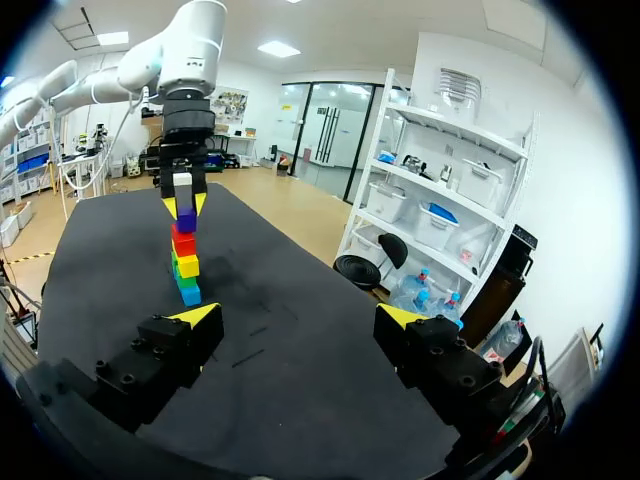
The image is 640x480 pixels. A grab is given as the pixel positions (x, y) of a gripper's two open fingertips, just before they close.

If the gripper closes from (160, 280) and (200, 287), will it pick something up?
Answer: No

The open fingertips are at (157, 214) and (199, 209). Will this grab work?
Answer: No

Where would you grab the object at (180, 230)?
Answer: [[165, 231], [203, 225]]

